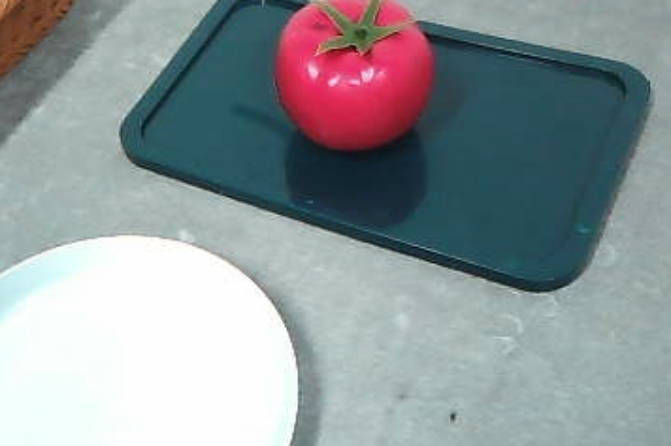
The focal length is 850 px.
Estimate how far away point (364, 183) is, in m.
0.454
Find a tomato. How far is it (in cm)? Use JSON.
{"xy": [353, 72], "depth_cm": 42.3}
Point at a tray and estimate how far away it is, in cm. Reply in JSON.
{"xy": [521, 202], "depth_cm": 43.5}
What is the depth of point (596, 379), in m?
0.381
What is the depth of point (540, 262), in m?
0.411
